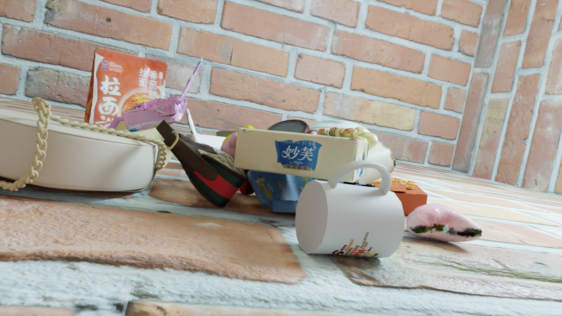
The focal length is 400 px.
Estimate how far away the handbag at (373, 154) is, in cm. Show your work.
Opposite edges: (325, 120), (379, 179)
Actual size ≈ 15.5 cm
Apparent size = sqrt((379 - 325)^2 + (179 - 120)^2) = 80 px
Depth = focal length * actual size / apparent size = 400 * 15.5 / 80 = 77.5 cm
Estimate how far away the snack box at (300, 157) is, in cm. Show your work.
Opposite edges: (235, 145), (366, 158)
Actual size ≈ 19.0 cm
Apparent size = sqrt((366 - 235)^2 + (158 - 145)^2) = 132 px
Depth = focal length * actual size / apparent size = 400 * 19.0 / 132 = 57.6 cm
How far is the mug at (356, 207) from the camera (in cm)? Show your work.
Opposite edges: (295, 215), (404, 215)
Actual size ≈ 11.4 cm
Apparent size = 404 - 295 = 109 px
Depth = focal length * actual size / apparent size = 400 * 11.4 / 109 = 41.8 cm
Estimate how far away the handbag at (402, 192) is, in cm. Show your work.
Opposite edges: (372, 181), (408, 214)
Actual size ≈ 10.0 cm
Apparent size = sqrt((408 - 372)^2 + (214 - 181)^2) = 49 px
Depth = focal length * actual size / apparent size = 400 * 10.0 / 49 = 81.6 cm
